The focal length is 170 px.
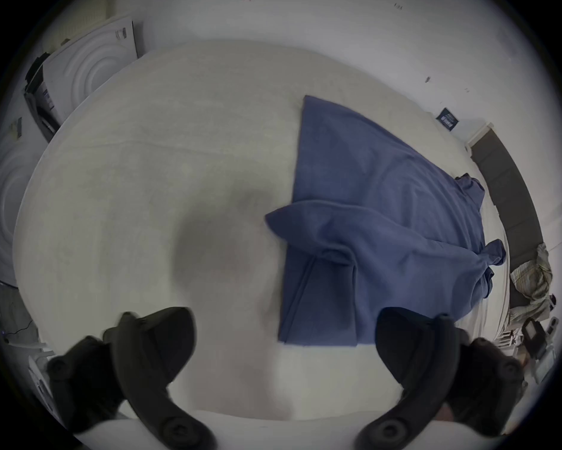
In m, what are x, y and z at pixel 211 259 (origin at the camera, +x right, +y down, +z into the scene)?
(-0.060, 0.030, 0.136)

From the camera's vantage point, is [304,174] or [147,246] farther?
[304,174]

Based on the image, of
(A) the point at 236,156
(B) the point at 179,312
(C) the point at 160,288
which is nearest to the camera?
(B) the point at 179,312

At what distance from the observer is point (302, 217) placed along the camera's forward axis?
157mm

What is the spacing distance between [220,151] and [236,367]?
8.50 inches

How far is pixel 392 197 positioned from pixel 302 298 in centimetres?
18.2

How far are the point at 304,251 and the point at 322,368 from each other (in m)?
0.117

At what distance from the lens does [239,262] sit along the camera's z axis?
140 mm

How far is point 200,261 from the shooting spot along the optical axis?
0.438 ft

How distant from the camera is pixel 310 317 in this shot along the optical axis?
13.4 cm

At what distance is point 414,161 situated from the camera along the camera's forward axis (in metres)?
0.260

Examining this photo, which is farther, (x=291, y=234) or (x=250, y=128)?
(x=250, y=128)

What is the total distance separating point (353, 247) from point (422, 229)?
0.489ft

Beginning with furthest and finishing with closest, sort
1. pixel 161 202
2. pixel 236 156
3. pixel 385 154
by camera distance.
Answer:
pixel 385 154 → pixel 236 156 → pixel 161 202

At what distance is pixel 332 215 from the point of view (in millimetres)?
164

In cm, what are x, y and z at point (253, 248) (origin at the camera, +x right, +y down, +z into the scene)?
(-2.4, 2.1, 14.6)

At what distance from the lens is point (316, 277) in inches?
5.82

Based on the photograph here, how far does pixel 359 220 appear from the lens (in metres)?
0.162

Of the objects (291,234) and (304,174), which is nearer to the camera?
(291,234)

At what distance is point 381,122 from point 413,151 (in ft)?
0.317

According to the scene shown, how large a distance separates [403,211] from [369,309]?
14.4cm

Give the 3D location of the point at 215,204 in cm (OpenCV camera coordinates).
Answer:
(-6.2, -2.0, 15.3)

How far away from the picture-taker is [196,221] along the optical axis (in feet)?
0.472
